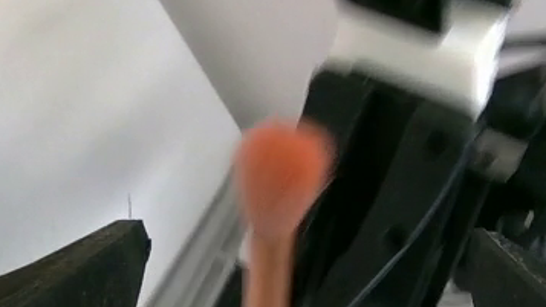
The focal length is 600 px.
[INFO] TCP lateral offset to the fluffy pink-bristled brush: left by 3 millimetres
